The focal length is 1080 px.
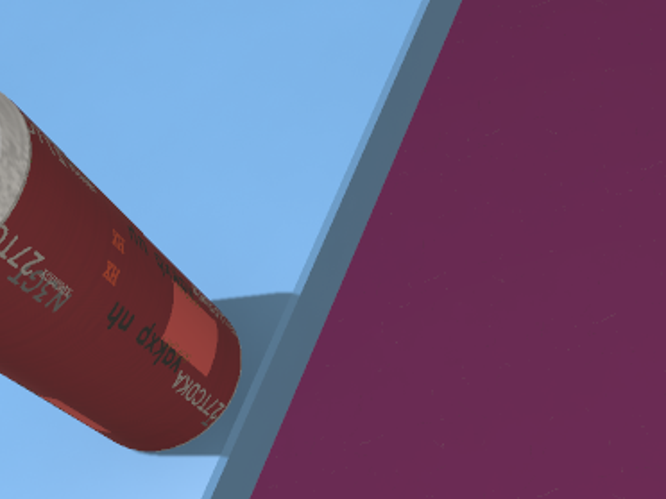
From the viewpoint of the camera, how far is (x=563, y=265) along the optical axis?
1.292 m

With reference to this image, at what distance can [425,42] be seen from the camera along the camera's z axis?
0.413m

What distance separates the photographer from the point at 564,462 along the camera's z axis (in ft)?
3.881

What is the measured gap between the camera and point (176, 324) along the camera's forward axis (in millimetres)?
311

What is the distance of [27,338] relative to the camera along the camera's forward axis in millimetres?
271

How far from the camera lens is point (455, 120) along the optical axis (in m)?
1.434

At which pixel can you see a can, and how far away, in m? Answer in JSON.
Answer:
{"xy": [22, 263], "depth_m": 0.252}

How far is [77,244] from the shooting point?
0.871 feet
